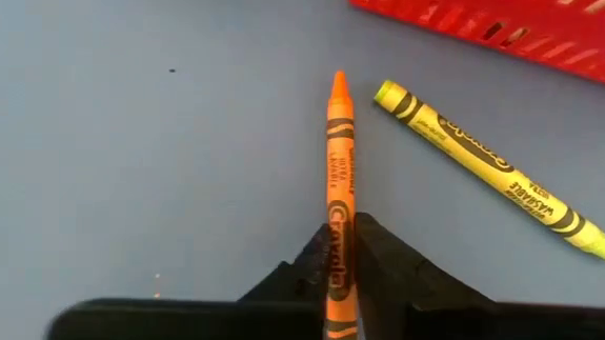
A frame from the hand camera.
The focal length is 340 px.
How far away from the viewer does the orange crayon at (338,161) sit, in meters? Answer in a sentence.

In this image, the depth of the orange crayon at (338,161) is roughly 0.099m.

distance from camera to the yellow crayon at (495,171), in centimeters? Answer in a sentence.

Seen from the camera, the yellow crayon at (495,171) lies at a depth of 10.1cm.

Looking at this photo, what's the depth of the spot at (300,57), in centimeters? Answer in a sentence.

The estimated depth of the spot at (300,57) from the camera is 10.7cm.

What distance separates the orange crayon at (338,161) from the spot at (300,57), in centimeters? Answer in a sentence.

The straight-line distance between the orange crayon at (338,161) and the spot at (300,57) is 3.6cm.

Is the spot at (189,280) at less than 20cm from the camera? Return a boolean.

true

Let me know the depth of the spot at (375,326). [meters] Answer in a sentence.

The camera is separated from the spot at (375,326) by 0.073m.

